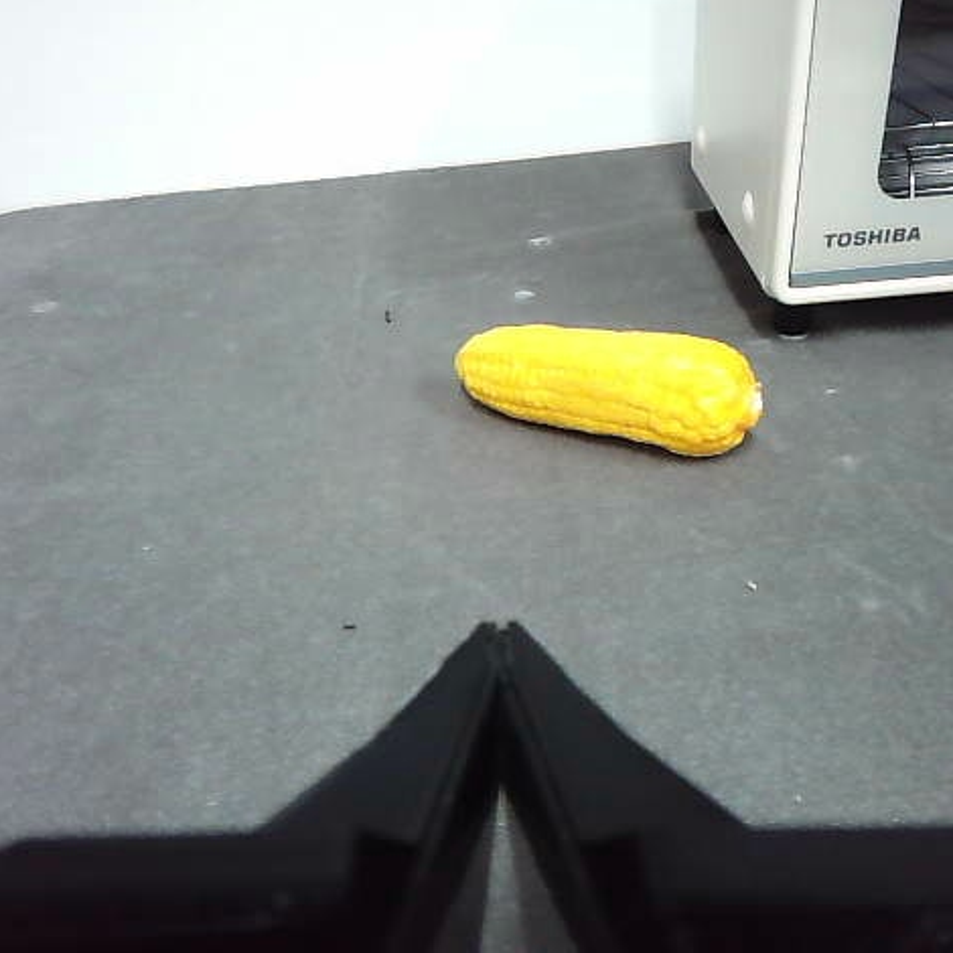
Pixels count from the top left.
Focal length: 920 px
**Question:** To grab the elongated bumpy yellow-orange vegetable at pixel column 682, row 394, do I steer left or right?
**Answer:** right

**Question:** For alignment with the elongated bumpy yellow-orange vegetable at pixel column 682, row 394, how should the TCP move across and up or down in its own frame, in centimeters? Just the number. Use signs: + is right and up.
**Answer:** 6.8, -2.3

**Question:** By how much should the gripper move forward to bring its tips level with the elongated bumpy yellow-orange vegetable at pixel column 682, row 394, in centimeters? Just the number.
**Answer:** 22.6

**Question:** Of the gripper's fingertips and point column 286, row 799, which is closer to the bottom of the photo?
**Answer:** point column 286, row 799

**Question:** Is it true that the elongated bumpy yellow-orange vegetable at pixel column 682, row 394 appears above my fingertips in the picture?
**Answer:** yes

